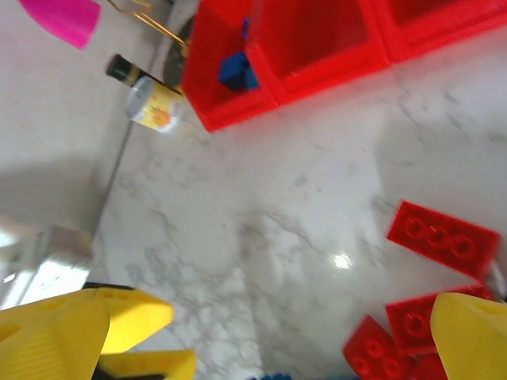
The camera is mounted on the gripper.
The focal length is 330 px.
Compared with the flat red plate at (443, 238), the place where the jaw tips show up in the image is lower.
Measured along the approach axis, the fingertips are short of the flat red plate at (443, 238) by 4.5 inches.
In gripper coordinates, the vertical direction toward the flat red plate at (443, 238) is down.
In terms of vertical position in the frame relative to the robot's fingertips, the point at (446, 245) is further up.
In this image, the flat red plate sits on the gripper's right.
